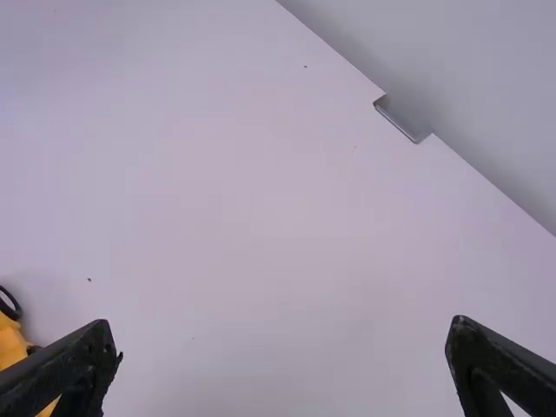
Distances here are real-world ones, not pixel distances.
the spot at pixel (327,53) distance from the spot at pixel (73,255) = 329 millimeters
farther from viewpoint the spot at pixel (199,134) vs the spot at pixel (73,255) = The spot at pixel (199,134)
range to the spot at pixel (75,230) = 241 millimeters
